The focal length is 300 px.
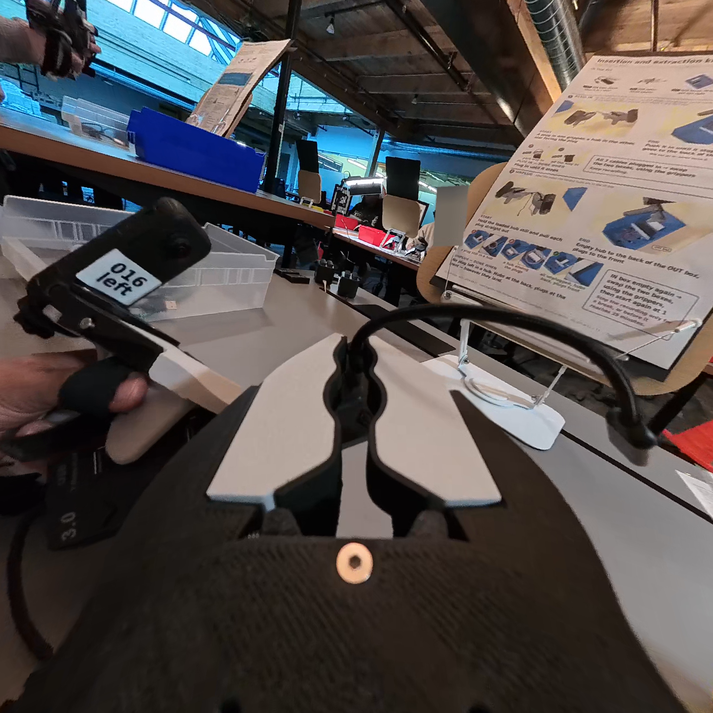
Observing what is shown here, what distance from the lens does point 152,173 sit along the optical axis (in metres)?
0.587

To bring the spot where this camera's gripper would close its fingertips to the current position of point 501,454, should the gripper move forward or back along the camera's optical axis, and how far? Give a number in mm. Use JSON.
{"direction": "back", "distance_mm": 70}

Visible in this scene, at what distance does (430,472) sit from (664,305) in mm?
404

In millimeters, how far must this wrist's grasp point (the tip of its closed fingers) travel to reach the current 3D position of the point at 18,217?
543

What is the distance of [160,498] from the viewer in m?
0.064

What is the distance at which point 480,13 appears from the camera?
2.591 metres

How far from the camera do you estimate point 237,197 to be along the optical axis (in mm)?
713

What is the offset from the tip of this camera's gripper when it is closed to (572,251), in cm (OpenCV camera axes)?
(26.6, -12.3, 22.3)

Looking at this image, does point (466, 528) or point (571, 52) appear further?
point (571, 52)

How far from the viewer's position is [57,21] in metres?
0.462

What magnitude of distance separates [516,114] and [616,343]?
483.8cm

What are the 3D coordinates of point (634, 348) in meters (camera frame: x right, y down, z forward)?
(0.296, -0.008, 0.319)

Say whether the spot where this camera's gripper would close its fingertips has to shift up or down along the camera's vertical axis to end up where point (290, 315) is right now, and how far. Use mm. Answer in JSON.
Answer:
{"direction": "up", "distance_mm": 71}

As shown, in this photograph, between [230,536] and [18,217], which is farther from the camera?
[18,217]

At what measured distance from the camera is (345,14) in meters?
4.434

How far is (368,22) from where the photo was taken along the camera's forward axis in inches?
175.76

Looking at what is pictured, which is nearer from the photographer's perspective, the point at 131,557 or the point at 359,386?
the point at 131,557

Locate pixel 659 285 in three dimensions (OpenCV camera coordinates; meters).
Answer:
(0.326, -0.076, 0.321)

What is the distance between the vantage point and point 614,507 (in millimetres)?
338

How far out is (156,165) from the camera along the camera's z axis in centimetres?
69.9

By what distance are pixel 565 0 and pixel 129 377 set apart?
395.2 cm

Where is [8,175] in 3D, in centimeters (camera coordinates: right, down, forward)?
(-85.9, -44.6, 73.8)

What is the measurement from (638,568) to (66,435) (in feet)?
1.467

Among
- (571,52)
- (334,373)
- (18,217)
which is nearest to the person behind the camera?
(334,373)

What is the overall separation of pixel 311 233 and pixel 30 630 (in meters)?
2.621

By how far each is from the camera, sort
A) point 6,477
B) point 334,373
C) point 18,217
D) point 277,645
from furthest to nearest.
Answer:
1. point 18,217
2. point 6,477
3. point 334,373
4. point 277,645

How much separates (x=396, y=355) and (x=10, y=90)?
20.941ft
